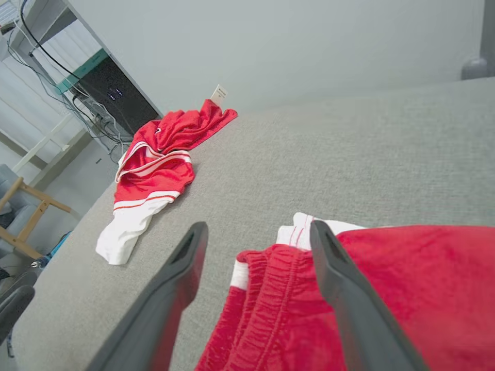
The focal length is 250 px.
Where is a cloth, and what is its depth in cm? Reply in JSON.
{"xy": [155, 170], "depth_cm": 39.9}
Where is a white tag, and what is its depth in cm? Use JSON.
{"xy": [220, 93], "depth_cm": 46.8}
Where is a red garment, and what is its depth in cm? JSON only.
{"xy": [467, 280], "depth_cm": 10.8}
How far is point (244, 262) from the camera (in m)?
0.182
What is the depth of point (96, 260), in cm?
35.0
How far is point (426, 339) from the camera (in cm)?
10.2
